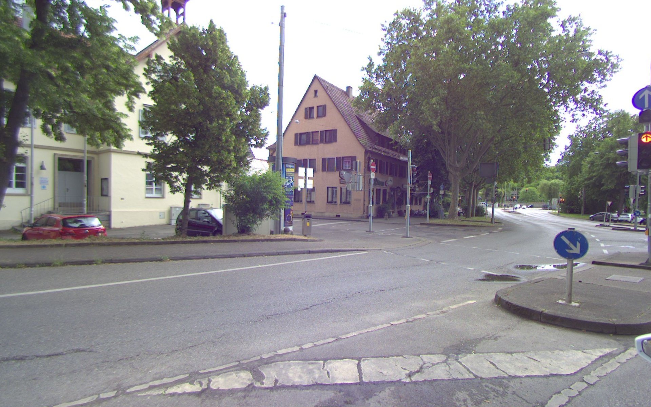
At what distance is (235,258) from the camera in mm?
8428

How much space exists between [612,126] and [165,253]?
75.2m

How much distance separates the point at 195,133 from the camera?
11.5 meters

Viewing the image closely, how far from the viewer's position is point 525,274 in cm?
739

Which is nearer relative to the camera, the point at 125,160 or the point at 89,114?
the point at 89,114

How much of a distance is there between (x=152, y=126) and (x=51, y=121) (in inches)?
261

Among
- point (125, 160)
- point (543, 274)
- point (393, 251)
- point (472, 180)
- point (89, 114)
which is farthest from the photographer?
point (472, 180)

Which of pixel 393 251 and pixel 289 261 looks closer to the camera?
pixel 289 261

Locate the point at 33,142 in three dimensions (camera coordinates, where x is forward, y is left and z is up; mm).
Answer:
(19336, 17071, 3506)

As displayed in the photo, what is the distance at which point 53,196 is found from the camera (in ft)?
66.1

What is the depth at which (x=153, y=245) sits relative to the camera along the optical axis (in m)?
9.21

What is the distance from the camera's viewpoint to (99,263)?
7371 millimetres

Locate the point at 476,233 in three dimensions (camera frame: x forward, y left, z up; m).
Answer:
(18.19, -8.11, -1.43)

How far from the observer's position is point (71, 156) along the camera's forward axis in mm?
21389

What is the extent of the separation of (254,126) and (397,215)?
2417 cm

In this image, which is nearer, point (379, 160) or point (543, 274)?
point (543, 274)

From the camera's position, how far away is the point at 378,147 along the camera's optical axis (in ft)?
116

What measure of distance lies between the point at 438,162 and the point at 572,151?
177 feet

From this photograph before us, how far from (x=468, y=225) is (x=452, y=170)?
18.3 ft

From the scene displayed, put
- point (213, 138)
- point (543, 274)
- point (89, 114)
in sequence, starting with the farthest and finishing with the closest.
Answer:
point (89, 114) → point (213, 138) → point (543, 274)

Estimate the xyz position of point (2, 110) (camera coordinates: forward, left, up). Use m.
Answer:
(11.89, 11.58, 3.26)

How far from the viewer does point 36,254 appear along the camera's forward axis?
7.49 meters

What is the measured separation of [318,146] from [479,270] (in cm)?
2857
